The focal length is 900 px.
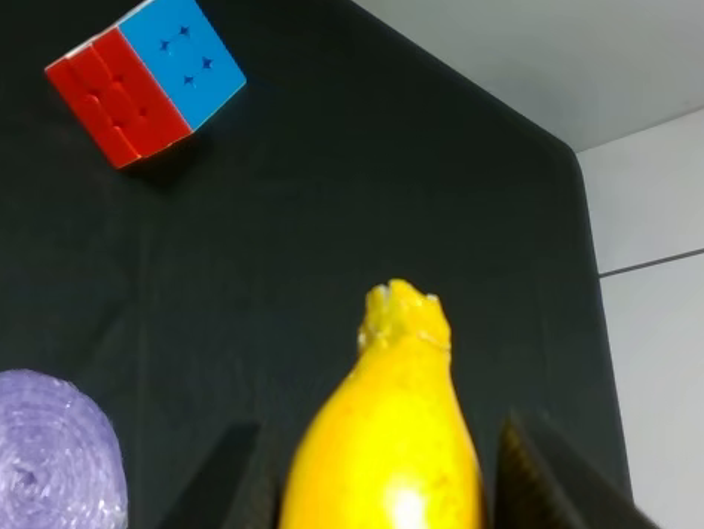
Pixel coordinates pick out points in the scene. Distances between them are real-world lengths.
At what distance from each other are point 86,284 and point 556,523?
344 mm

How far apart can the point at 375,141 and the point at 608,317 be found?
32.1 cm

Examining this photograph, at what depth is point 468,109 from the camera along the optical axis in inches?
28.48

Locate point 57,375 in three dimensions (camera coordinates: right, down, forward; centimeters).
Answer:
(-12.3, 4.6, 37.7)

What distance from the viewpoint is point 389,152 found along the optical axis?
61.9 cm

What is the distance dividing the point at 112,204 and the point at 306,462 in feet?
1.103

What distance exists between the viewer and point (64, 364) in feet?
1.250

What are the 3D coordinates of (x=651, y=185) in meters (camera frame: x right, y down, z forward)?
(0.265, -0.070, 0.806)

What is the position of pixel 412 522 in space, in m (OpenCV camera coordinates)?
(0.006, 0.027, 0.097)

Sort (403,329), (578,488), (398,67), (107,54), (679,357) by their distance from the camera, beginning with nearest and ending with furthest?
(578,488) < (403,329) < (107,54) < (398,67) < (679,357)

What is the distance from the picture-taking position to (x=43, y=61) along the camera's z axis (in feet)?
1.354

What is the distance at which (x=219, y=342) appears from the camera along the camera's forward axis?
0.450 metres

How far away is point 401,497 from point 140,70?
1.052 ft

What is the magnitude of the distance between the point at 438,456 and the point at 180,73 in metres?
0.323

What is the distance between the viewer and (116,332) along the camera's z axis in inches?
15.95

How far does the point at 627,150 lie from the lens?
0.828m

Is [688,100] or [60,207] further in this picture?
[688,100]

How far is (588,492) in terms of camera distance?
0.084m

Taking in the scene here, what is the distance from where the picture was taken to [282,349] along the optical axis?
0.483 metres

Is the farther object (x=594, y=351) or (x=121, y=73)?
(x=594, y=351)

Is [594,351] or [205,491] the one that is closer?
[205,491]

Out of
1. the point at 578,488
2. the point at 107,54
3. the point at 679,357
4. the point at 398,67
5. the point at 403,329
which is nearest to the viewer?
the point at 578,488
